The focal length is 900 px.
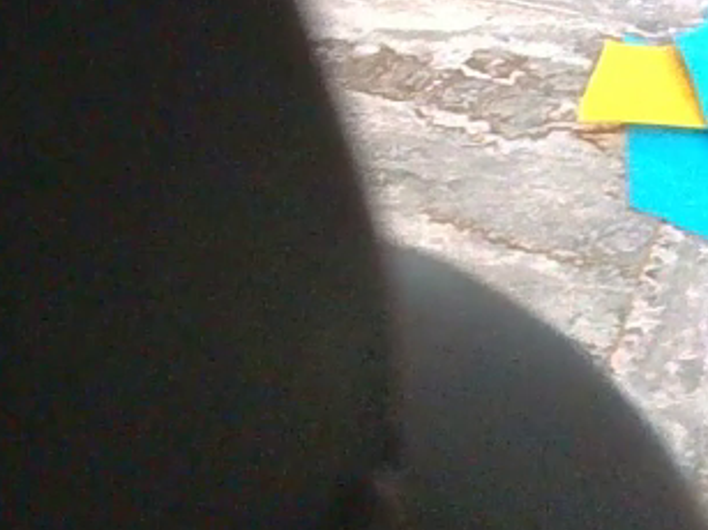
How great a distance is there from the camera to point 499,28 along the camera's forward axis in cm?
37.4

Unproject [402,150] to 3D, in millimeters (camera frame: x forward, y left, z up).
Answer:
(346, -18, 44)

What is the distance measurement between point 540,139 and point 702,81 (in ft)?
0.206

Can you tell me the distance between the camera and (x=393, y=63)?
0.370 meters

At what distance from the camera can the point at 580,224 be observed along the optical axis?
0.321 metres

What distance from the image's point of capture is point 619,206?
0.323m

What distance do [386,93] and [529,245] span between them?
0.290 feet

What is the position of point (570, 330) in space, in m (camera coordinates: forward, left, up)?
(0.300, -0.068, -0.020)

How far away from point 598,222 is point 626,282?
25 millimetres

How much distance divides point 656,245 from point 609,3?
4.62 inches

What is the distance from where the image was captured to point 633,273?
30.9 cm

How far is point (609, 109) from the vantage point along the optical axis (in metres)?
0.341

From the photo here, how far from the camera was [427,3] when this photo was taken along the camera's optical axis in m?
0.386

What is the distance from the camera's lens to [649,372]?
0.954 feet

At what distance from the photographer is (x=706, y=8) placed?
0.368m

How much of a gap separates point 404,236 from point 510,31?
109 mm

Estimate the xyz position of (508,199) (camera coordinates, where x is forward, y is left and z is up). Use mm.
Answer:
(329, -54, 24)
